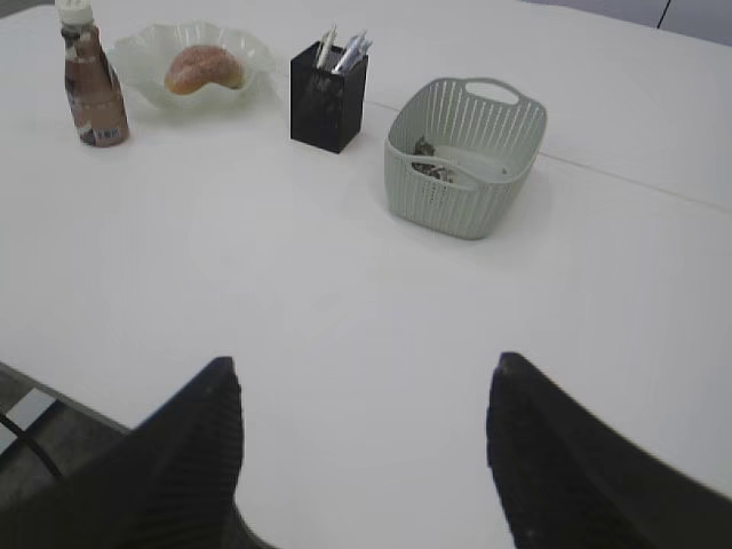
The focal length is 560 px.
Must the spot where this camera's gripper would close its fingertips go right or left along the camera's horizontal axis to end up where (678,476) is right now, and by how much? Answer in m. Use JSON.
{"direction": "right", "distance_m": 0.042}

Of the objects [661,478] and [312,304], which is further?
[312,304]

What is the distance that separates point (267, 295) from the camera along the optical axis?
53.5 centimetres

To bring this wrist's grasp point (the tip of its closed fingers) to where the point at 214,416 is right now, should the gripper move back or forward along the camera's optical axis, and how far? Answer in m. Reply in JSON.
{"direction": "back", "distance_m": 0.024}

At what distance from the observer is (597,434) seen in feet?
0.281

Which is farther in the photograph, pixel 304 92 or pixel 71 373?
pixel 304 92

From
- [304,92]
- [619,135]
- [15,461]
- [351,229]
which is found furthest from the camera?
[15,461]

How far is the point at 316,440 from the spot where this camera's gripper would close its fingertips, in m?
0.336

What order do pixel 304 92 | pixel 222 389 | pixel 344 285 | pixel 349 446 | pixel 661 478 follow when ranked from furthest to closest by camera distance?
pixel 304 92 > pixel 344 285 > pixel 349 446 > pixel 222 389 > pixel 661 478

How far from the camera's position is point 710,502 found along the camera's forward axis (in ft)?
0.222

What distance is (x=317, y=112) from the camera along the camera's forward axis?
2.299 feet

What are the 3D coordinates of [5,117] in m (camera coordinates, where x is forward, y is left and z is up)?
(0.715, 0.458, 0.172)

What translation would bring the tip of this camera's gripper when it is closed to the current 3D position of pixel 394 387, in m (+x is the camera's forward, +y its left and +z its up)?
(0.354, -0.023, -0.088)

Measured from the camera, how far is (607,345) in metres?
0.530

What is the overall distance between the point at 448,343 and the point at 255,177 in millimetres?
313

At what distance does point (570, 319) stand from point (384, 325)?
184mm

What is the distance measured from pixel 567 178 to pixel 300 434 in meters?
0.490

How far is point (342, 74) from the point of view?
2.236ft

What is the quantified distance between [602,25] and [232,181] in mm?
867

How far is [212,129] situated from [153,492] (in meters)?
0.717

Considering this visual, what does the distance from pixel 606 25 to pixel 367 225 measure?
2.681ft

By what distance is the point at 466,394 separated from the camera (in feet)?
1.561

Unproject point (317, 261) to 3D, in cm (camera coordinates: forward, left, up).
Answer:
(57.6, 5.2, -0.9)

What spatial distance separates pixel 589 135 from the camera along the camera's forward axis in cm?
81.7

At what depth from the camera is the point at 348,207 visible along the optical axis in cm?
64.5

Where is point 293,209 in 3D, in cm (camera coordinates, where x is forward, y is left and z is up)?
(63.4, 8.4, 4.9)

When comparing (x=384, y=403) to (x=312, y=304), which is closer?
(x=384, y=403)
